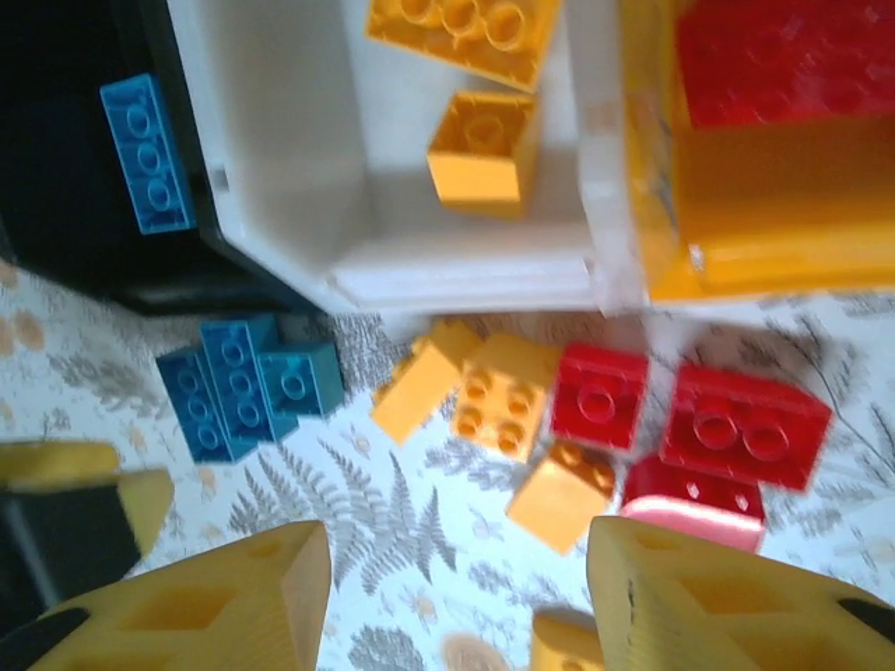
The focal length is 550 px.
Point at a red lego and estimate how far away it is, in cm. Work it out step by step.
Pixel: (737, 427)
Edge pixels: (735, 478), (758, 379)
Size in the image = √((758 - 735)² + (478 - 379)²) = 102 px
Physical size ≈ 3.5 cm
Distance = focal length × physical size / size in the image = 550 × 3.5 / 102 = 18.9 cm
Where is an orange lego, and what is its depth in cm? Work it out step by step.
Pixel: (427, 376)
Edge pixels: (382, 427), (466, 326)
Size in the image = √((466 - 382)² + (427 - 326)²) = 131 px
Physical size ≈ 5.5 cm
Distance = focal length × physical size / size in the image = 550 × 5.5 / 131 = 23.1 cm
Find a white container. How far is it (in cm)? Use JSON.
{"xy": [318, 118], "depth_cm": 19.9}
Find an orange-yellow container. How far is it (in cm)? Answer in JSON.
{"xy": [704, 199], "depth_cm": 18.2}
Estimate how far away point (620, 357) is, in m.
0.21
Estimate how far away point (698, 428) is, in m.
0.19
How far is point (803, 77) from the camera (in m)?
0.14
